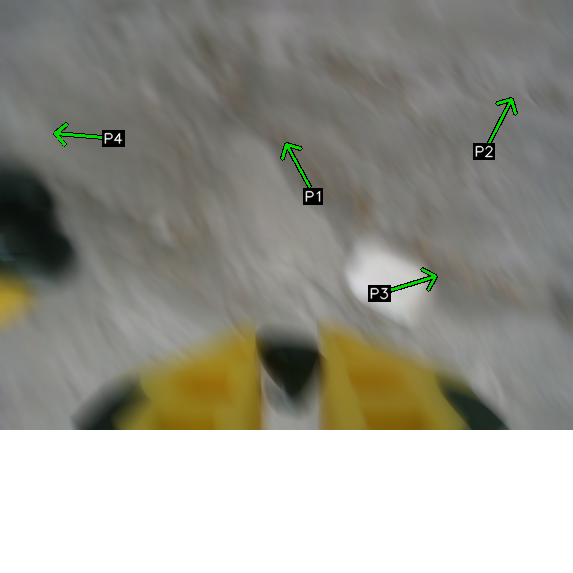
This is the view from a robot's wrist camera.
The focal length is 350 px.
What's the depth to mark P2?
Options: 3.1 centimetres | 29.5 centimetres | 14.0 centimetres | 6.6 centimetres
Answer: 29.5 centimetres
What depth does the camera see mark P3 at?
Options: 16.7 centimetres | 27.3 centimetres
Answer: 27.3 centimetres
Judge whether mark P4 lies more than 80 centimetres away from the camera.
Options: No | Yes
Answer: No
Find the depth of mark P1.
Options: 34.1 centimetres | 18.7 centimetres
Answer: 34.1 centimetres
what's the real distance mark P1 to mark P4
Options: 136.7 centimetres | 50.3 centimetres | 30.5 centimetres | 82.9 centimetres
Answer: 30.5 centimetres
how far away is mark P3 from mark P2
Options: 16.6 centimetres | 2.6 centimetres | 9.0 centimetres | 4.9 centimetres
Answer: 16.6 centimetres
